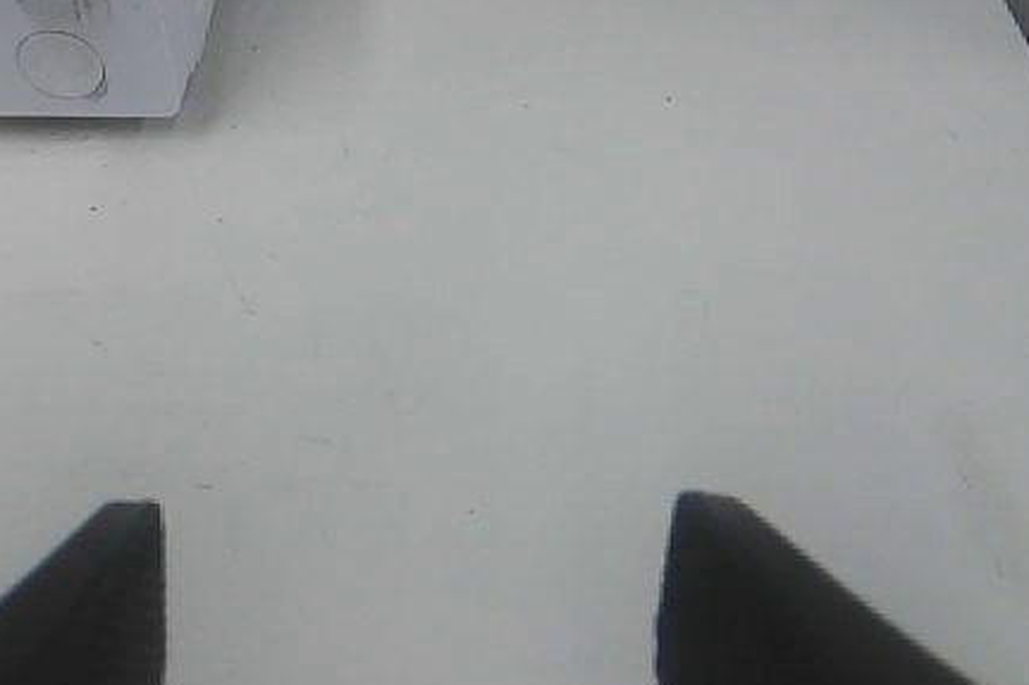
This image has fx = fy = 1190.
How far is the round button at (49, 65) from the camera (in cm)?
51.4
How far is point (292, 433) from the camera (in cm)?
43.0
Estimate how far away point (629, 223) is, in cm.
50.1
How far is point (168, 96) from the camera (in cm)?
52.1
